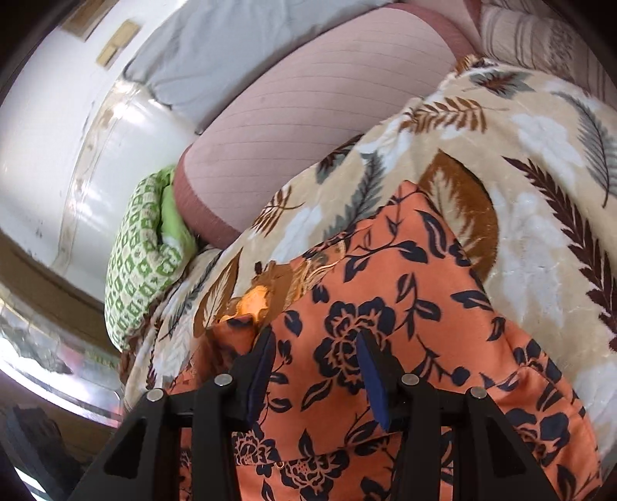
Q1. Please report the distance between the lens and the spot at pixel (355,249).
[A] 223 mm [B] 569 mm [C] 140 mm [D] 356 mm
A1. [A]

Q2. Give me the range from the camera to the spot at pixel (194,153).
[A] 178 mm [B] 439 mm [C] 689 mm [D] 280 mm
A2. [B]

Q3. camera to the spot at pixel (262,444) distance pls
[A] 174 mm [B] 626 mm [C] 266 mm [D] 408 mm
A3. [A]

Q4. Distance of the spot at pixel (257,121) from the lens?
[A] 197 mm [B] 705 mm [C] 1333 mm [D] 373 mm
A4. [D]

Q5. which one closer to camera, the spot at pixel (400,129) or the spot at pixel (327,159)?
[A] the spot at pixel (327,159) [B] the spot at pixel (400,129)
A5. [B]

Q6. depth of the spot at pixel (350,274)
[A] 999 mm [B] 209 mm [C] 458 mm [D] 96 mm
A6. [B]

